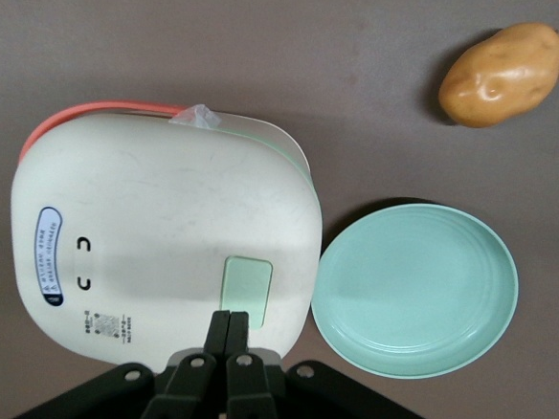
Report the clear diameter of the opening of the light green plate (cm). Around 17.8 centimetres
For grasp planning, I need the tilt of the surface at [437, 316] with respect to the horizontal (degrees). Around 4°
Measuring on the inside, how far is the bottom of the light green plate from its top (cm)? Around 1.9 centimetres
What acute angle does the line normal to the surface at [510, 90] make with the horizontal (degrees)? Around 83°
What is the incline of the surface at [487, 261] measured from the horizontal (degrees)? Around 23°
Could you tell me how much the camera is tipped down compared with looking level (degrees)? Around 72°
